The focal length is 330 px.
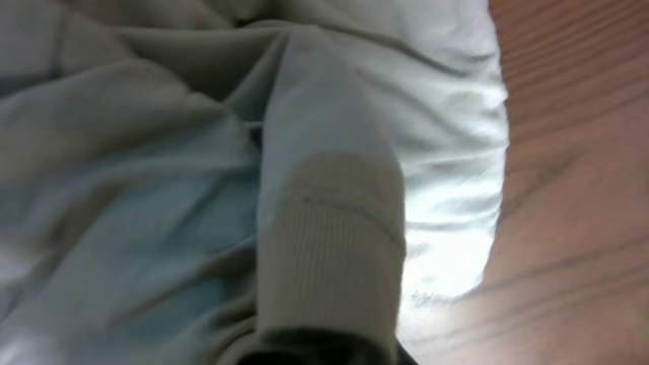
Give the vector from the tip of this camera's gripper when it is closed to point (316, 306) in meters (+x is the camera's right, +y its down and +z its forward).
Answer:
(-0.002, -0.002, -0.011)

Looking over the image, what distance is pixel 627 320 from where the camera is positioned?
197 millimetres

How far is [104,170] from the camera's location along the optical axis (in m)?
0.147

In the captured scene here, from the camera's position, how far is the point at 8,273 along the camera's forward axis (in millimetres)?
159

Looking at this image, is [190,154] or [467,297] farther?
[467,297]

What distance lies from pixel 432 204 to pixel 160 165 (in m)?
0.128

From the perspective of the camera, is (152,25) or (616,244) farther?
(616,244)

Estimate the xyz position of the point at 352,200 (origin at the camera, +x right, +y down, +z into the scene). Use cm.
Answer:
(0.8, 0.5, 9.8)

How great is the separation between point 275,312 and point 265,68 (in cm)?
9.6

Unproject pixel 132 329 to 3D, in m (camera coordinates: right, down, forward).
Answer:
(-0.096, 0.072, 0.161)

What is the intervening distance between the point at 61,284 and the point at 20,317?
2.9cm

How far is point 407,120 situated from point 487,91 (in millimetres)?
38

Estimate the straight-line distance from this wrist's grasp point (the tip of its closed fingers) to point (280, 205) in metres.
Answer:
0.030

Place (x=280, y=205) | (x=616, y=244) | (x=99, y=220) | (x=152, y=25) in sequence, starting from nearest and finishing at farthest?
1. (x=280, y=205)
2. (x=152, y=25)
3. (x=99, y=220)
4. (x=616, y=244)

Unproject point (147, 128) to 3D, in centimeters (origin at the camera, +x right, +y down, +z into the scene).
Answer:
(-7.7, -2.3, 14.1)

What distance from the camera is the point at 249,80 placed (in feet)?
0.453

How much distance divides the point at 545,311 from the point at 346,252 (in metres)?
0.169

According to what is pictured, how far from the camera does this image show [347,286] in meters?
0.088

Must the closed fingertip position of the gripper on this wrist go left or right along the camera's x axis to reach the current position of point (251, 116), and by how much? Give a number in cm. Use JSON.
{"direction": "left", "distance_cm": 3.2}

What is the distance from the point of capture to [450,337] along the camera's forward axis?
195 millimetres

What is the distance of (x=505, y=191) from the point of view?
16.8 cm

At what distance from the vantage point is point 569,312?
19.3 cm

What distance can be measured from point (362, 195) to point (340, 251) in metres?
0.019

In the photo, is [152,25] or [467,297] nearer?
[152,25]

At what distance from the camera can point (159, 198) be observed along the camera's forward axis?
151 mm

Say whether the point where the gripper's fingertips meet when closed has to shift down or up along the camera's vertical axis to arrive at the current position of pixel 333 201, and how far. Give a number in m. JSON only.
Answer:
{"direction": "up", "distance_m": 0.028}

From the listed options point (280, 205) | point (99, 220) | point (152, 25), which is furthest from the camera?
point (99, 220)
